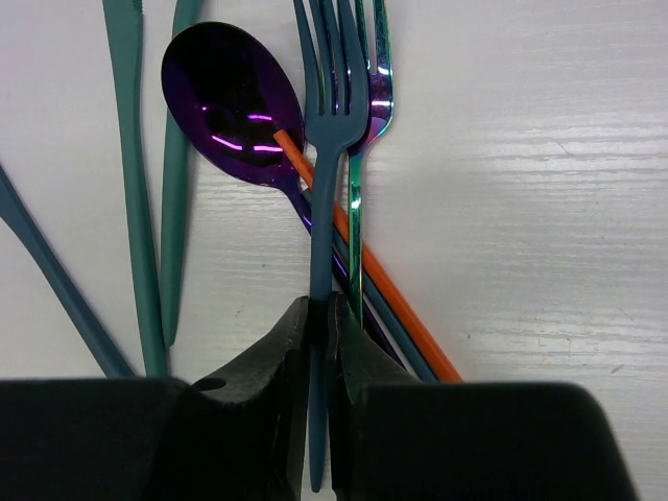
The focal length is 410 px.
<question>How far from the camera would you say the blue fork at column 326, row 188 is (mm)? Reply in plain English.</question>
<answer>The camera is separated from the blue fork at column 326, row 188 by 139 mm.</answer>
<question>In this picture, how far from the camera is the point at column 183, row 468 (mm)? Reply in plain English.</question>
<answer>From where the picture was taken, the point at column 183, row 468 is about 32 mm away.</answer>
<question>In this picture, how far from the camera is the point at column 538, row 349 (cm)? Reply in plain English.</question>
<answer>The camera sees the point at column 538, row 349 at a depth of 14.4 cm.</answer>
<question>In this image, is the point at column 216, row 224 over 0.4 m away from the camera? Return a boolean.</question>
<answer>False</answer>
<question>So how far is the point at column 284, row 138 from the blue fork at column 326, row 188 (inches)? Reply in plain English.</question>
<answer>In the real scene, the point at column 284, row 138 and the blue fork at column 326, row 188 are separated by 0.9 in, point to point.</answer>
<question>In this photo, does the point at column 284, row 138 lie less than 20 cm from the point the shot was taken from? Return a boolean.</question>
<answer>True</answer>
